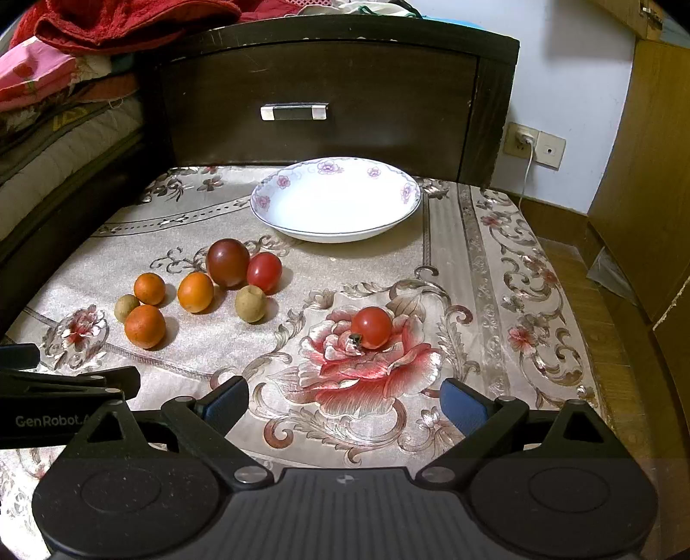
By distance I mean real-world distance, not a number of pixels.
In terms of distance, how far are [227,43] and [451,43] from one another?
28.7 centimetres

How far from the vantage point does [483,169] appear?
14.90 inches

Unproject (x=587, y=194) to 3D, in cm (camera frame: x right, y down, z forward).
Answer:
(69.0, -31.6, 69.1)

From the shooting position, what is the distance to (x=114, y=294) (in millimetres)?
262

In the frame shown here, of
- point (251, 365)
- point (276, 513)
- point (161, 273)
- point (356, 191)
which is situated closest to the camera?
point (276, 513)

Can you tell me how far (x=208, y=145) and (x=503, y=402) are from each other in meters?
0.511

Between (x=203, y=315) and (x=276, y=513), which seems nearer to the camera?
(x=276, y=513)

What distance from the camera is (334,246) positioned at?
311mm

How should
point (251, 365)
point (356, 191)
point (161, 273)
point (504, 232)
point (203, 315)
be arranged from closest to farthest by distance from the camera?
1. point (251, 365)
2. point (203, 315)
3. point (161, 273)
4. point (504, 232)
5. point (356, 191)

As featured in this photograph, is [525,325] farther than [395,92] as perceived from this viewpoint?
No

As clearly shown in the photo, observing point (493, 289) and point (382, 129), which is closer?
point (493, 289)

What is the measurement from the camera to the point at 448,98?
32.2 centimetres

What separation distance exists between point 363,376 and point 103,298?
0.885ft

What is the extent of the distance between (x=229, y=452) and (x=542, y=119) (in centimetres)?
89.2

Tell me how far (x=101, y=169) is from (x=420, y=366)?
1.659ft

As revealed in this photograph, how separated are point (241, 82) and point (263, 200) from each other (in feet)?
0.642

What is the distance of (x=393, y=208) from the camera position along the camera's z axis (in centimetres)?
33.9

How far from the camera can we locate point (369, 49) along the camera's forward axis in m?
0.294

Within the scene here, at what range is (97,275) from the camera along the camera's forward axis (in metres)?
0.282

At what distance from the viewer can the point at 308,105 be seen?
35.1 centimetres

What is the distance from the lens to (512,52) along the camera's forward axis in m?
0.251

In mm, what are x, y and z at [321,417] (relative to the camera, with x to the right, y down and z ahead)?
(-17, 71, 190)

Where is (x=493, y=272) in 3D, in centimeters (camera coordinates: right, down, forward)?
(13.8, -3.0, 28.2)
